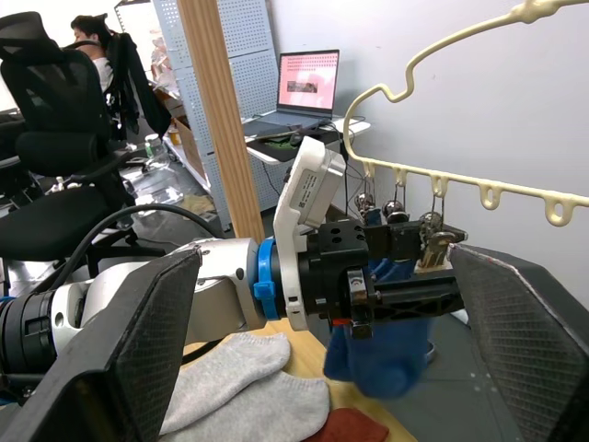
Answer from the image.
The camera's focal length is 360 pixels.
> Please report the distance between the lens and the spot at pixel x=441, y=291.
0.208 m
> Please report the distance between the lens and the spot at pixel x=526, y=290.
0.072 m
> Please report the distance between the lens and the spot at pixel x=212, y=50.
0.467 m
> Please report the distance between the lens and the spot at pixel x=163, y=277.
0.081 m
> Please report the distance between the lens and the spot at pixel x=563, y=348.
0.062 m
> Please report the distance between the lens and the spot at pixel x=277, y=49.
1.803 m
